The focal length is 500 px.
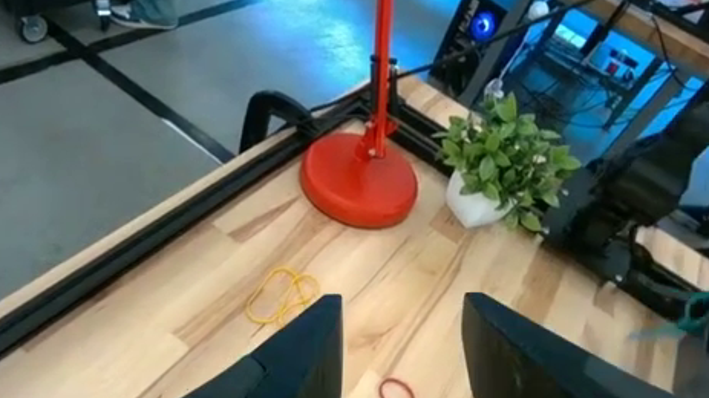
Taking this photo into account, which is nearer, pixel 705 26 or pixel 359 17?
pixel 705 26

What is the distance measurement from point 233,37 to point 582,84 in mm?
2003

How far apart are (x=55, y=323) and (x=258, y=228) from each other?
0.681 ft

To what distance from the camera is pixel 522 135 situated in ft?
1.79

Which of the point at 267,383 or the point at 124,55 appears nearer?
the point at 267,383

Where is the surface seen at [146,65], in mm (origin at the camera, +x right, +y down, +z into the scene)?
(-875, -561, 2131)

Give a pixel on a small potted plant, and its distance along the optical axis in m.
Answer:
(504, 159), 0.541 m

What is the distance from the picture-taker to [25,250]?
138.1 cm

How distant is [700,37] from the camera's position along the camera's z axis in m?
1.64

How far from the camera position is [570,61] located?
9.619 ft

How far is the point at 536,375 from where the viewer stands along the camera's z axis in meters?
0.07

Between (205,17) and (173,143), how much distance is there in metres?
0.99

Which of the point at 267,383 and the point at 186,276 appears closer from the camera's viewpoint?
the point at 267,383

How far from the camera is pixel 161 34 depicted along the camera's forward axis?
232.3 cm

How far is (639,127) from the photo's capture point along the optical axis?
1.73m

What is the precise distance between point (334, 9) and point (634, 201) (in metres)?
2.75

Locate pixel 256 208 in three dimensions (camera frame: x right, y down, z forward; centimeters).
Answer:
(-10.9, 1.2, 55.7)

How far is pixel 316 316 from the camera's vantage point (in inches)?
3.59
